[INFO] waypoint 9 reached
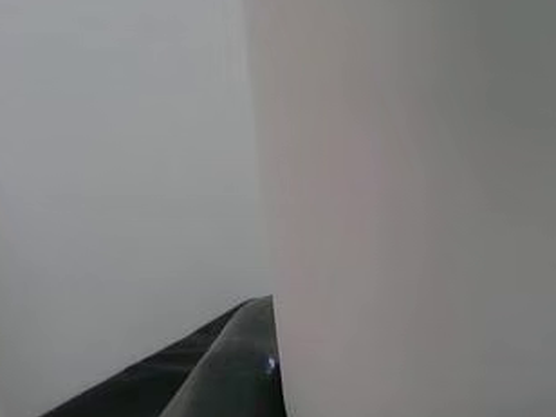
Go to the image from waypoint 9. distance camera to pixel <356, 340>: 56 millimeters
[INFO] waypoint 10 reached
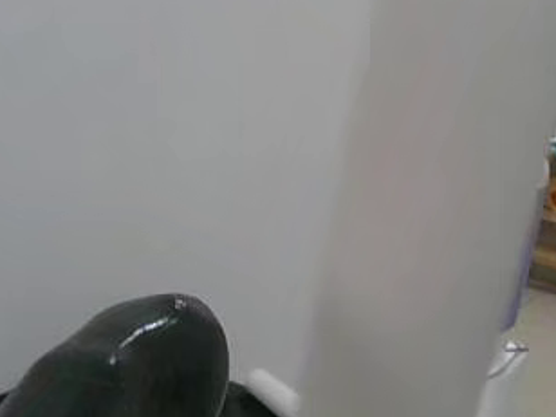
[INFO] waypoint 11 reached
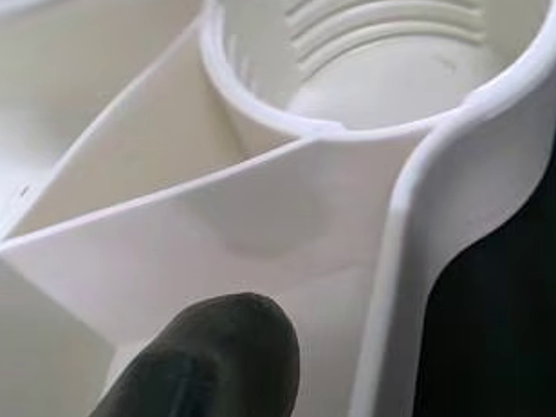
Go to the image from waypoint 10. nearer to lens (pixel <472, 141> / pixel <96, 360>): pixel <96, 360>
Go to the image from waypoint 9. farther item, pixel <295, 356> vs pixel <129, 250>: pixel <129, 250>
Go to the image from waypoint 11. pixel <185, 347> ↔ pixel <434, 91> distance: 71 millimeters
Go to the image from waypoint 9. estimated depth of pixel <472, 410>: 54 millimeters
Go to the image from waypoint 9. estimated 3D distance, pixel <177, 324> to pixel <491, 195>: 651 millimeters
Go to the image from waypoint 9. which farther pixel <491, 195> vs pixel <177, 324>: pixel <177, 324>
